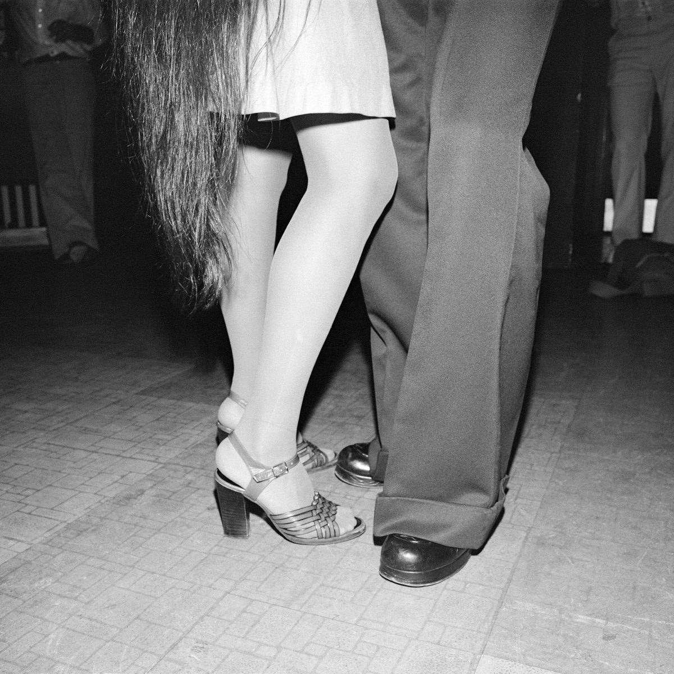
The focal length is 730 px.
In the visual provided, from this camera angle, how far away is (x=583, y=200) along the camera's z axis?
4.24m

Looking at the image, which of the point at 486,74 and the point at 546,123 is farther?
the point at 546,123

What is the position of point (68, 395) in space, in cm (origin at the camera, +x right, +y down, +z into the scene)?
(-71, 15, 192)

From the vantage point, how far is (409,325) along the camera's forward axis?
1281mm

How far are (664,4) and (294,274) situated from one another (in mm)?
3096

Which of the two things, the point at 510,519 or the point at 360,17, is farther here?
the point at 510,519

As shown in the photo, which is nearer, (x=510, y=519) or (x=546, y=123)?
(x=510, y=519)

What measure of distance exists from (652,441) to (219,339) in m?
1.45

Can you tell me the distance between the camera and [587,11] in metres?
3.86

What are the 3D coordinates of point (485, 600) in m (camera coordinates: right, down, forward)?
(0.21, 0.36, 1.01)

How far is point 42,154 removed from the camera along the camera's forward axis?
14.1 ft

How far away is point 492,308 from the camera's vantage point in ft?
3.40

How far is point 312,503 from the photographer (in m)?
1.18

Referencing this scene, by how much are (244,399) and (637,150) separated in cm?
306

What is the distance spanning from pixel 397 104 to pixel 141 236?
13.3 ft

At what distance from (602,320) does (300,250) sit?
1.89 metres

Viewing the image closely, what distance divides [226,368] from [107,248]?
3.33 meters

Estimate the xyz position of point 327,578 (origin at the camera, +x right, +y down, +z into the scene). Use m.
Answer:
(-0.01, 0.36, 1.08)

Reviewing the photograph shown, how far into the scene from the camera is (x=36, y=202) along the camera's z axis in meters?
5.91

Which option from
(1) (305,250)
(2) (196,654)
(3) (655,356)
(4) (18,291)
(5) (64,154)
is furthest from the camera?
(5) (64,154)

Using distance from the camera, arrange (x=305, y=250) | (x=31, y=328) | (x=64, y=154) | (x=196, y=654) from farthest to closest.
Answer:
(x=64, y=154), (x=31, y=328), (x=305, y=250), (x=196, y=654)

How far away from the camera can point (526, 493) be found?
1.33 metres

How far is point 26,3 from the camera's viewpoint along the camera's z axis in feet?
12.9
